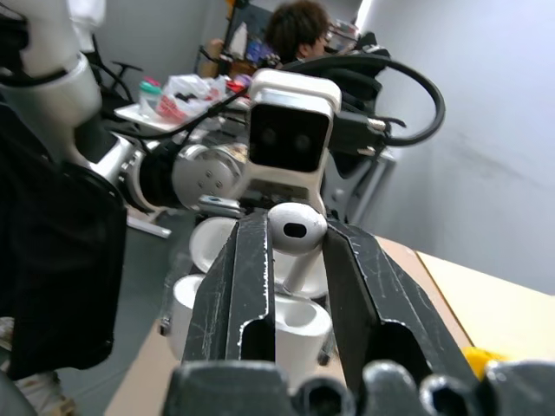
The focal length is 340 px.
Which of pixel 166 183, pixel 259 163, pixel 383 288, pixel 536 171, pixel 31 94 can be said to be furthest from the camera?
pixel 536 171

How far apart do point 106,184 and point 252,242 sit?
0.856 ft

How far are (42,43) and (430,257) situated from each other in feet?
2.269

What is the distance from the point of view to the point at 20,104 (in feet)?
0.800

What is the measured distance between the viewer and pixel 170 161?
0.292 meters

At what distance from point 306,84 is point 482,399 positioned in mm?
147

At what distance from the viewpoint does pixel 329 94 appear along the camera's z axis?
0.163 m

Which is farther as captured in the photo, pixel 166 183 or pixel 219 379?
pixel 166 183

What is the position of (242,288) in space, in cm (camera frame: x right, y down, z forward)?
(-0.6, 1.5, 6.3)

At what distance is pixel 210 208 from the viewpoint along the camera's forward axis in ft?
0.566

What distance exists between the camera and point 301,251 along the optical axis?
0.329ft

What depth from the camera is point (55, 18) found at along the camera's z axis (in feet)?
0.722

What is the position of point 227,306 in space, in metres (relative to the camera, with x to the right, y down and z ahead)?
(-0.008, 0.018, 0.060)

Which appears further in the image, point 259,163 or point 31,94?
point 31,94

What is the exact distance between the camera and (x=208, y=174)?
0.268 meters

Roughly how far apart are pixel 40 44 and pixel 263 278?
0.246 meters

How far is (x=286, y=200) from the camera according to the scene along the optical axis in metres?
0.186

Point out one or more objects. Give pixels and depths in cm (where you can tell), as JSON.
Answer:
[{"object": "person", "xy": [295, 31]}, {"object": "earbuds", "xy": [297, 227], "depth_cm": 9.8}]
